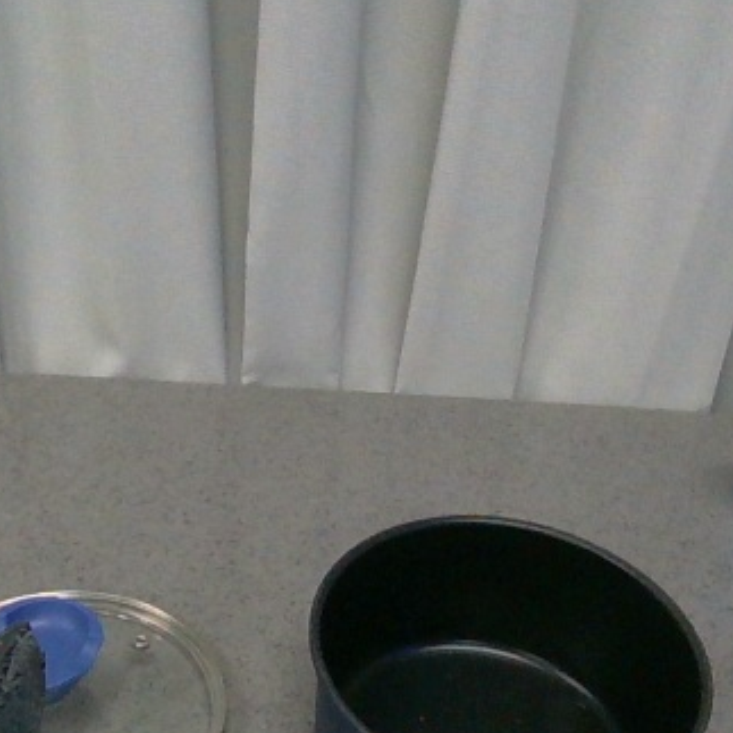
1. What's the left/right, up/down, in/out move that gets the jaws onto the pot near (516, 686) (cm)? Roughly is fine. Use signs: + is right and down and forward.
[9, 25, 27]
